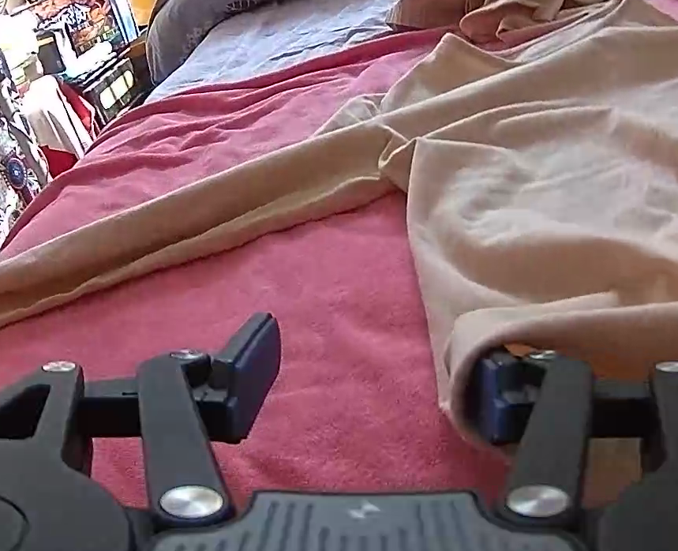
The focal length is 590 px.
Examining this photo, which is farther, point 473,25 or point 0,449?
point 473,25

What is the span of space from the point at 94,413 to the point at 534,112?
1.179ft

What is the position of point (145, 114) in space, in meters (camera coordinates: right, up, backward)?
(-0.231, 0.185, -0.654)

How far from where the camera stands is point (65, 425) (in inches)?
3.11

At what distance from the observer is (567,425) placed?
80 mm

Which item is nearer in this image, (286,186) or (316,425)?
(316,425)

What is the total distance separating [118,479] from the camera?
0.227m

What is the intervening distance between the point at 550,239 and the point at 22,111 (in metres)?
1.651

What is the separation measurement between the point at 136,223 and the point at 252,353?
25.8 cm

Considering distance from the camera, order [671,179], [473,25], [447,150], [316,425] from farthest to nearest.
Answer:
[473,25] > [447,150] > [671,179] > [316,425]

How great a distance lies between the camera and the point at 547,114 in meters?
0.359

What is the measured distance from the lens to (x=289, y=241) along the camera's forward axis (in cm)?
34.3

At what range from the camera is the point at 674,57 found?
38.1cm

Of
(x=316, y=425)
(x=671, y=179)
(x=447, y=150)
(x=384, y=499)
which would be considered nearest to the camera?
(x=384, y=499)

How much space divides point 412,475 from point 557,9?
50.7cm

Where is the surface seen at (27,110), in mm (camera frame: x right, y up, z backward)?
(-959, 470, -1567)

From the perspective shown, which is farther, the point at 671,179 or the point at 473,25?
the point at 473,25

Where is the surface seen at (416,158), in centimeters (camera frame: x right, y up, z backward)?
(4.4, 6.6, -32.8)

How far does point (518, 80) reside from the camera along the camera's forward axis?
400 mm

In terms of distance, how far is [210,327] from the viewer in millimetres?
295

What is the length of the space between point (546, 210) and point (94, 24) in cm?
204.6

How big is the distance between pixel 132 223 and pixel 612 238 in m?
0.276

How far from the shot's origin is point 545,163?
0.324 meters
